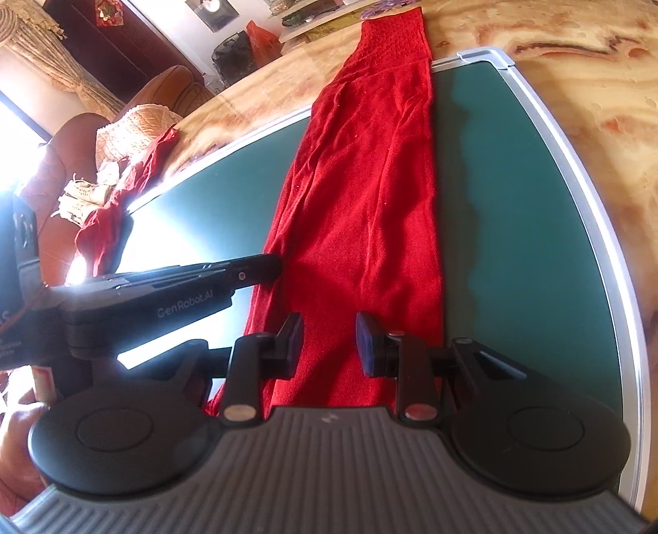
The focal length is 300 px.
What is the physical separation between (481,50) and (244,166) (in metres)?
0.278

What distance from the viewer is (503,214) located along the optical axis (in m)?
0.159

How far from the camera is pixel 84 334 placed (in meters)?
0.076

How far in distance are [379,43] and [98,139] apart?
5.217 feet

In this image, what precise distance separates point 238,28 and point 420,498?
2.252m

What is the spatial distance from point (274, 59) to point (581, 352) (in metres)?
1.980

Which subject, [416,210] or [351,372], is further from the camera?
[416,210]

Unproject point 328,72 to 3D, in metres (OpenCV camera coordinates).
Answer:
(-0.002, -0.245, 0.372)

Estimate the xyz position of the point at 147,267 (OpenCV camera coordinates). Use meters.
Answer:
(-0.232, 0.019, 0.342)

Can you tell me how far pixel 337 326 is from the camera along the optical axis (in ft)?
0.534

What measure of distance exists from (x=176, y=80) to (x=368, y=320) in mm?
1613

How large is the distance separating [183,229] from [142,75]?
115.22 inches

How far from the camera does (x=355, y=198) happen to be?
0.210 metres

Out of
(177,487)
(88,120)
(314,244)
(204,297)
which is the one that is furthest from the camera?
(88,120)

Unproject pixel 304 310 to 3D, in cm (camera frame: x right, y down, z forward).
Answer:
(-1.5, 3.5, 18.4)

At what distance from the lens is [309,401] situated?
0.503 ft

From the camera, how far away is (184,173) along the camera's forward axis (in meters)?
0.406

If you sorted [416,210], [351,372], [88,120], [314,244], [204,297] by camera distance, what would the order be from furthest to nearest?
[88,120] > [314,244] > [416,210] > [351,372] > [204,297]

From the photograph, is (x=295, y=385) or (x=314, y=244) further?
(x=314, y=244)

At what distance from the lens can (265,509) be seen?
3.2 centimetres

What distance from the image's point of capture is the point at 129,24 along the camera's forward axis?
62.59 inches

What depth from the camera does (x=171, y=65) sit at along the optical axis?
1.979m

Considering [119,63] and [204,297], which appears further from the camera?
[119,63]
